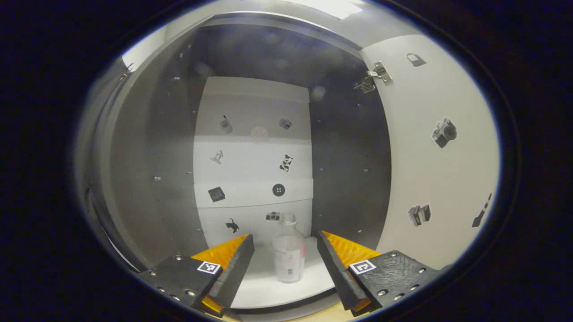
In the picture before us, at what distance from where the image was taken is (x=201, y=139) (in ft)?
1.115

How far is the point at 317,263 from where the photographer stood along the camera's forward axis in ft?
0.948

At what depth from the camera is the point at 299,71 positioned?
338 mm

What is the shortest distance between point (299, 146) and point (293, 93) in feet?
0.737

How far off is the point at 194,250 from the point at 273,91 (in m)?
0.554

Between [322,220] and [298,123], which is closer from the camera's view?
[322,220]

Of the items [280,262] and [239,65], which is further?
[239,65]

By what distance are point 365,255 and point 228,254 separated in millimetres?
116

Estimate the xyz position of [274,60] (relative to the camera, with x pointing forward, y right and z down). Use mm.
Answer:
(273, -27, -299)

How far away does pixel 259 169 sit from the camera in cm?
40.1

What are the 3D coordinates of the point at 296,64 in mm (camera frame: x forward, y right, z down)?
(290, 29, -297)

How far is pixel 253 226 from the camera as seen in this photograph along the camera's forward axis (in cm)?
38.3

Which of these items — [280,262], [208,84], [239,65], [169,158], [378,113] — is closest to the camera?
[169,158]

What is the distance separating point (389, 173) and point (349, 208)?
0.476ft

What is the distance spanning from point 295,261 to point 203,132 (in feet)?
1.355

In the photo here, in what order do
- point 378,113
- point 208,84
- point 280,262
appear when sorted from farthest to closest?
point 208,84
point 378,113
point 280,262

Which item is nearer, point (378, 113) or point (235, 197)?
point (378, 113)

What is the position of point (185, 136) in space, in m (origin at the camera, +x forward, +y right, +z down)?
(0.247, -0.213, -0.065)

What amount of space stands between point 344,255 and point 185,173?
1.042 feet

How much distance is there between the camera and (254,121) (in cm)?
40.4

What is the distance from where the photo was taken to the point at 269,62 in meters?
0.288

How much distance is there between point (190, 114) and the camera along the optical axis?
256 mm

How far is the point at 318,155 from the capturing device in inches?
17.19
